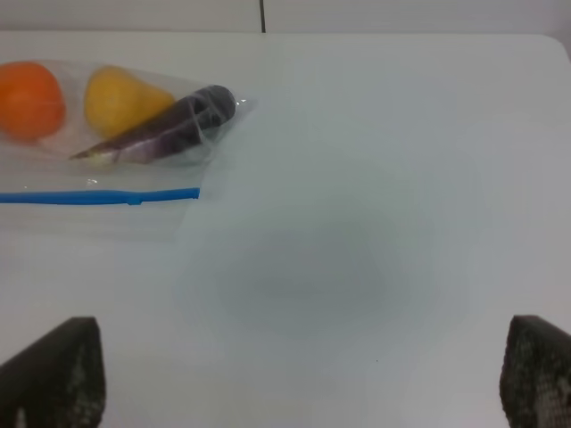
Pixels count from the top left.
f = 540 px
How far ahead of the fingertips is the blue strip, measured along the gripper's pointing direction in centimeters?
About 35.6 cm, forward only.

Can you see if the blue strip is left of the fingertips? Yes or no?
Yes

